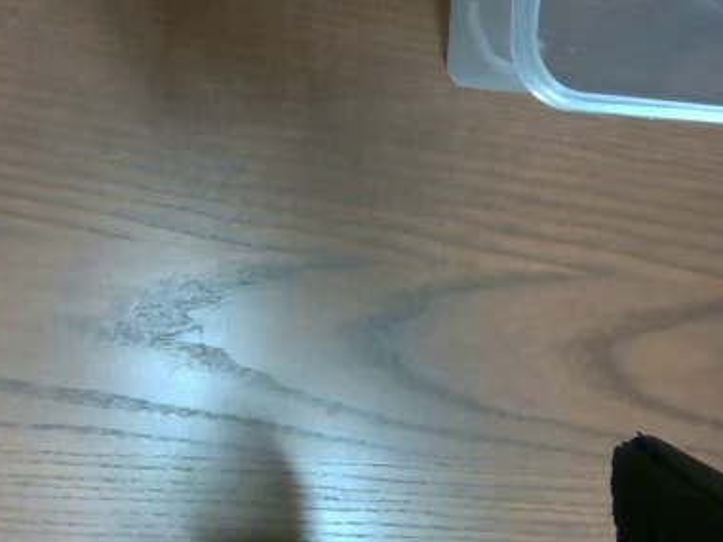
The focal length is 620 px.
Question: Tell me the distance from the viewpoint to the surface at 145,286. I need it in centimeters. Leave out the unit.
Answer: 25.8

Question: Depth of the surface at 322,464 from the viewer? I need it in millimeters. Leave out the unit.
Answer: 292

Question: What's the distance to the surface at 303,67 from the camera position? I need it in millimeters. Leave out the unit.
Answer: 250

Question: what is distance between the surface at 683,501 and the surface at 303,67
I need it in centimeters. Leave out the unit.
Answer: 21.2

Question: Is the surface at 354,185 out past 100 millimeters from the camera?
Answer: yes

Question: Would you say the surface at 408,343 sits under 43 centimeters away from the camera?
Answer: yes

